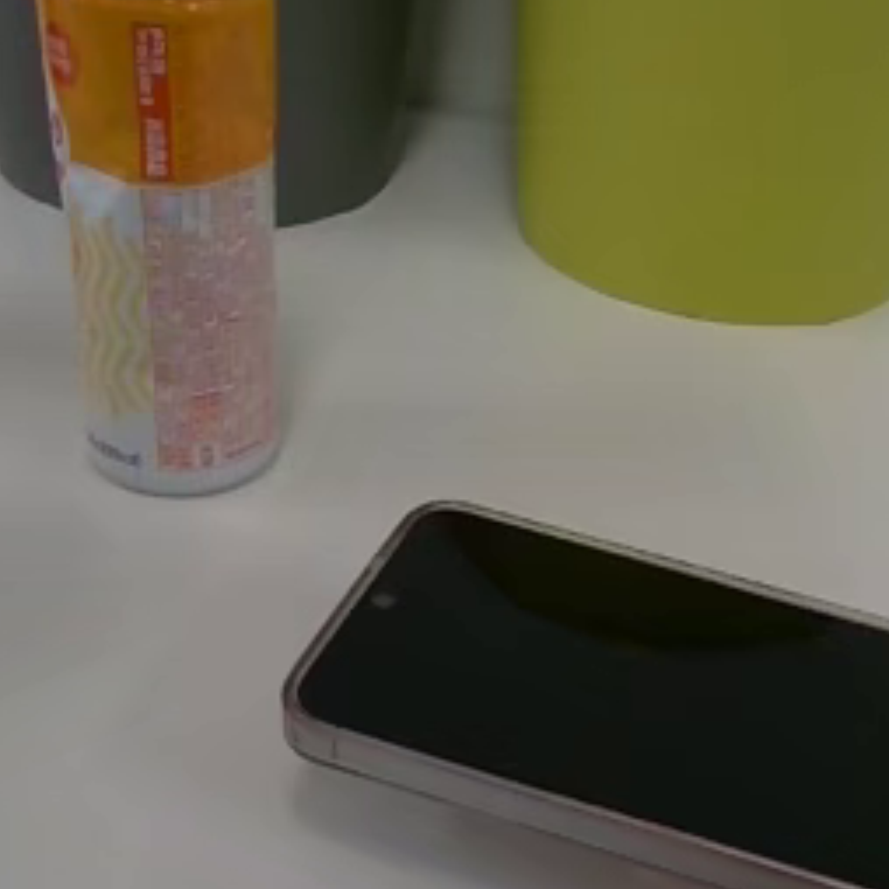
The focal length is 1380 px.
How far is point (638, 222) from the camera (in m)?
0.477
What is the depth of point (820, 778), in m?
0.257
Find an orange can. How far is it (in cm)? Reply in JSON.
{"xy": [166, 208], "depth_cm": 31.6}
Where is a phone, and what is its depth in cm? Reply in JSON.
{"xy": [733, 722], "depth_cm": 26.7}
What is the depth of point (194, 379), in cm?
34.5
